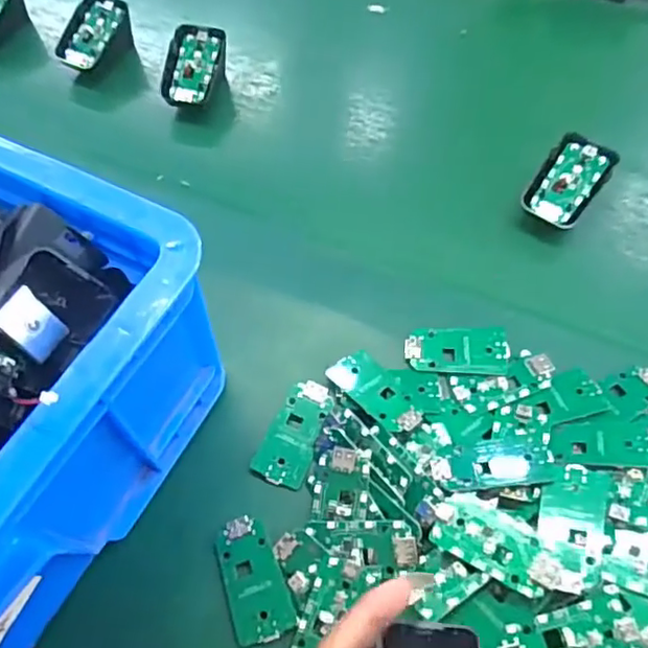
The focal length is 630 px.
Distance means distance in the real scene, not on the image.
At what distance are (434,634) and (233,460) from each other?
6.49 inches

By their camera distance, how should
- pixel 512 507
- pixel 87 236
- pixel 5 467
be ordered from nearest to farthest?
1. pixel 5 467
2. pixel 87 236
3. pixel 512 507

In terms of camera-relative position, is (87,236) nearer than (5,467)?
No

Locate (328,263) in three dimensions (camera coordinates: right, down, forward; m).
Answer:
(0.003, -0.044, 0.454)

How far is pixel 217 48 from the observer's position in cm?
51.8

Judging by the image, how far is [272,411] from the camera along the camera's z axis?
384mm

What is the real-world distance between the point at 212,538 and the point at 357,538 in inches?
3.25

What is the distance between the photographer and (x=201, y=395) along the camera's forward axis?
0.374 meters

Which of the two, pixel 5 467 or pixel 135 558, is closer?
pixel 5 467

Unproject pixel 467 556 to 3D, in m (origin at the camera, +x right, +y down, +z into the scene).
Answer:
(0.073, 0.118, 0.318)

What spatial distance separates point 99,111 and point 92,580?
0.403 meters

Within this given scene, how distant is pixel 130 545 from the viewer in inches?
13.75

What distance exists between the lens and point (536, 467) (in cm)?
33.9

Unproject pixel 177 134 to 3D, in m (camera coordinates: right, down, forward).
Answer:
(-0.124, -0.160, 0.528)

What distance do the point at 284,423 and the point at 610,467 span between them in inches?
7.28

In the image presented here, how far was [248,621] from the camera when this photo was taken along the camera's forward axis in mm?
332

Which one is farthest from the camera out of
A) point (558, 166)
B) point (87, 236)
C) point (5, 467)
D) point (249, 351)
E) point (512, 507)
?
point (558, 166)

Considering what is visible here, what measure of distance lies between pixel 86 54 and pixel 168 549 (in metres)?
0.413

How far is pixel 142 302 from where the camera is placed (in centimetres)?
26.0

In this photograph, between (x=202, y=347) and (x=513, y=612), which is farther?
(x=202, y=347)

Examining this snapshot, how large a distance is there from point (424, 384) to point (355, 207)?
16.4 centimetres

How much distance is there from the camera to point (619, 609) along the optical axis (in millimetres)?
300

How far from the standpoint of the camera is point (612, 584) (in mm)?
310
